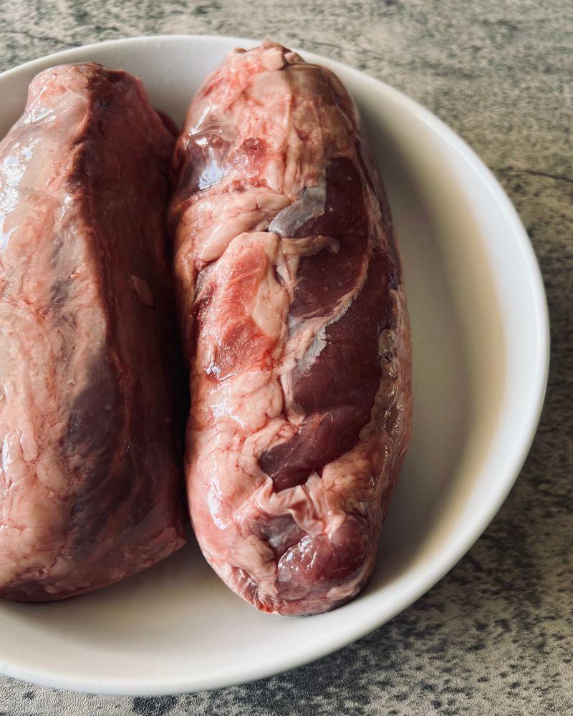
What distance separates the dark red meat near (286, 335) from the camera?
Looks like 36 cm.
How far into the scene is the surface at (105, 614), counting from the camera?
The surface at (105, 614) sits about 38 cm away.
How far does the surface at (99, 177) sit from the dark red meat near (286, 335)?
Roughly 9 cm.
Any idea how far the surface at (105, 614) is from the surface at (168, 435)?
Roughly 7 cm.
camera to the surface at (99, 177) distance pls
Approximately 38 cm.
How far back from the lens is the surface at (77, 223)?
The surface at (77, 223) sits about 36 cm away.
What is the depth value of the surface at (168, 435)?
That's 38 cm.
